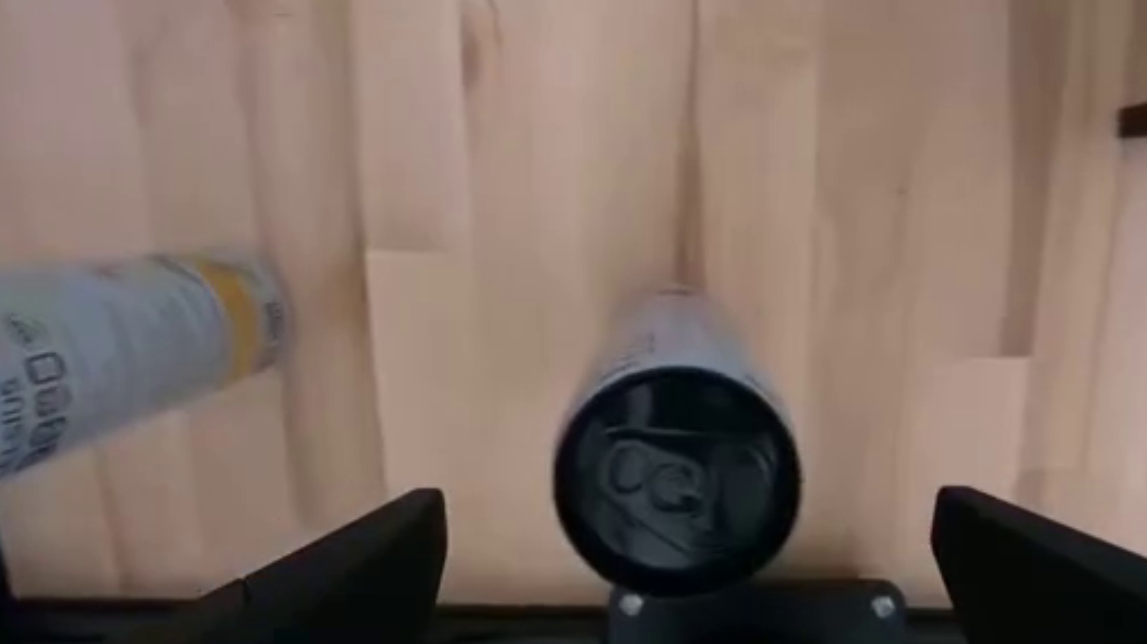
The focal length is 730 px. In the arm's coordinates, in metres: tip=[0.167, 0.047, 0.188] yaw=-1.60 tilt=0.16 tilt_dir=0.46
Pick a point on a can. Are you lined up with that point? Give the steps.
Can: at (676, 455)
Going straight down, the gripper lands at: (700, 429)
Error right in the image ≈ -0.005 m
Error up in the image ≈ -0.006 m
Image right, in the arm's axes = (cos(yaw), sin(yaw)) = (cos(-1.60), sin(-1.60)) = (-0.029, -1.000)
Image up, in the arm's axes = (-sin(yaw), cos(yaw)) = (1.000, -0.029)
Move = error right × image right + error up × image up = -0.005 × (-0.029, -1.000) + (-0.006) × (1.000, -0.029) = (-0.006, 0.005) m
Goal = tip + move = (0.167, 0.047) + (-0.006, 0.005) = (0.161, 0.052) m
Length of the move = √((-0.006)² + 0.005²) = 0.008 m
Lined up (within 0.02 m)? 0.008 < 0.02, so yes
